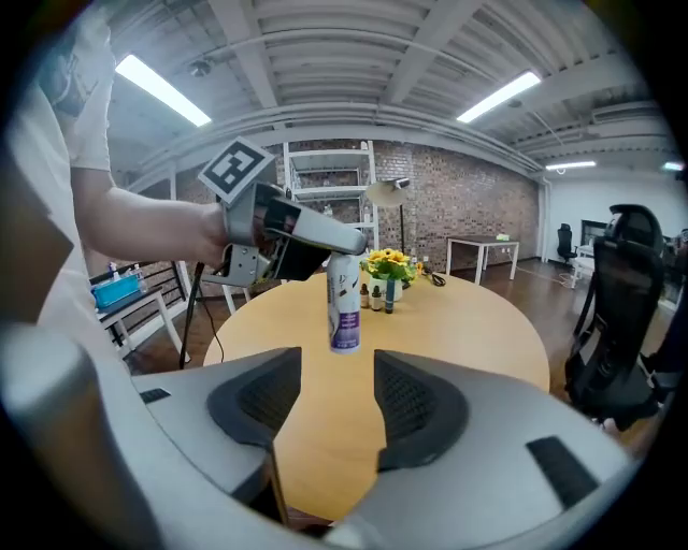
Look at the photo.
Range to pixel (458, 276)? 101.7 inches.
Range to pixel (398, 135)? 83.9 inches.
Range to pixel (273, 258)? 6.8 inches.
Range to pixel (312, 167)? 79.6 inches.
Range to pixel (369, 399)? 8.8 inches.
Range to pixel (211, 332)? 63.2 inches.
